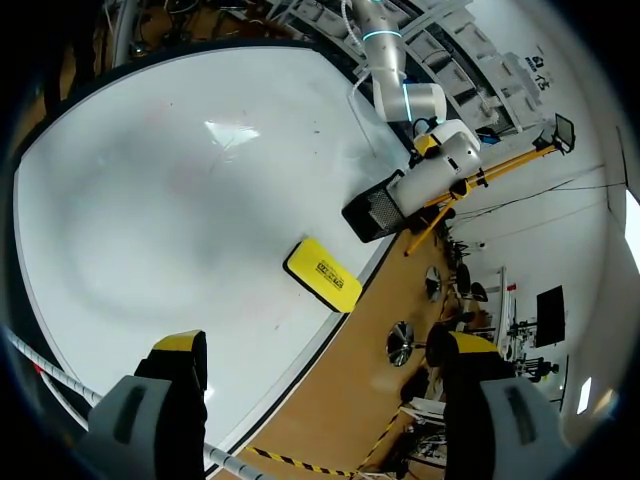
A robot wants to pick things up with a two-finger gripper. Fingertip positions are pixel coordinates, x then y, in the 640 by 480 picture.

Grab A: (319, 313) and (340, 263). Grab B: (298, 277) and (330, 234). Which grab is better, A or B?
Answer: A

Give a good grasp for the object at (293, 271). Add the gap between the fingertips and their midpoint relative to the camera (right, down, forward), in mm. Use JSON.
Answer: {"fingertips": [[296, 299], [330, 250]], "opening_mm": 89, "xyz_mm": [-14, 39, 282]}

